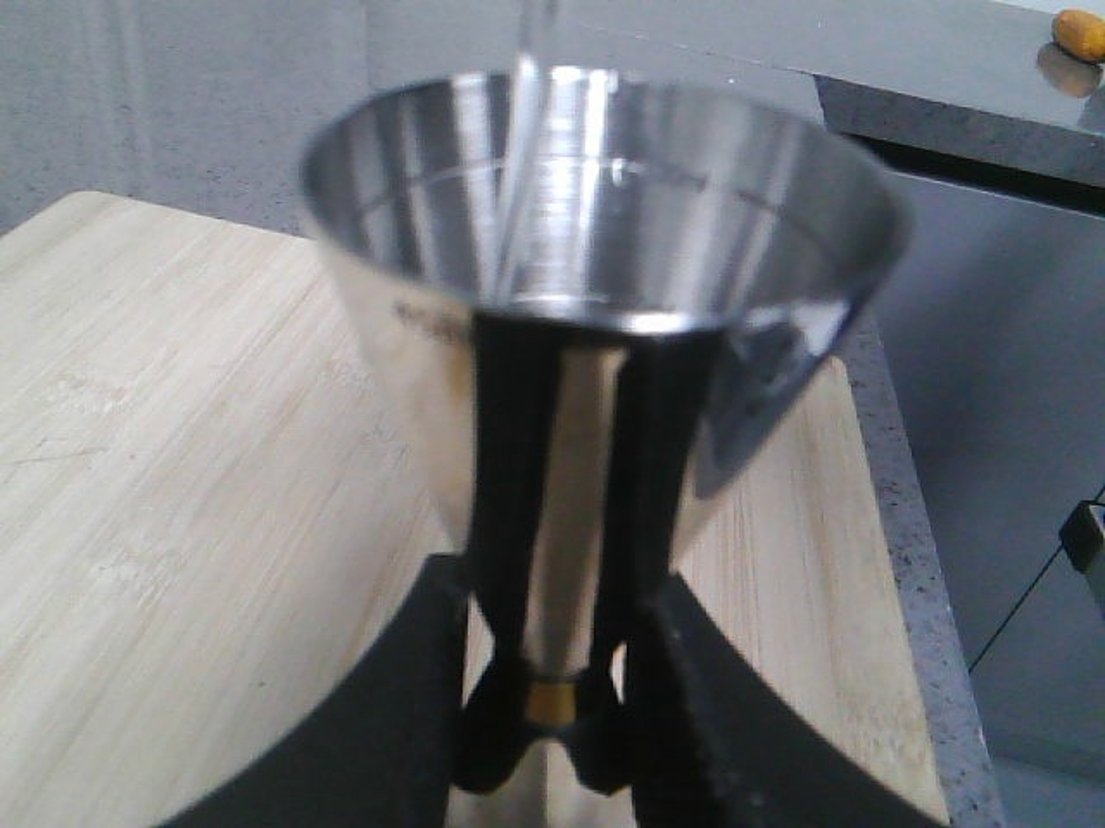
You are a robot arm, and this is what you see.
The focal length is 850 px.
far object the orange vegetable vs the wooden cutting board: orange vegetable
